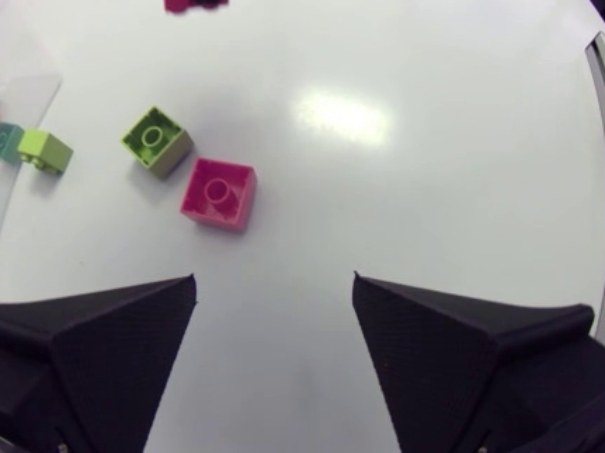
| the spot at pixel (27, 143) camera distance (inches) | 6.2 |
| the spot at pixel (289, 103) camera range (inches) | 7.6 |
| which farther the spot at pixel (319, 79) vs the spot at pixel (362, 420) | spot at pixel (319, 79) |
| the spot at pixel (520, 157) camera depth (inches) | 7.3 |
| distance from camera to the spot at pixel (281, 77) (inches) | 7.8 |
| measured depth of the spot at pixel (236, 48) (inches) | 8.1 |
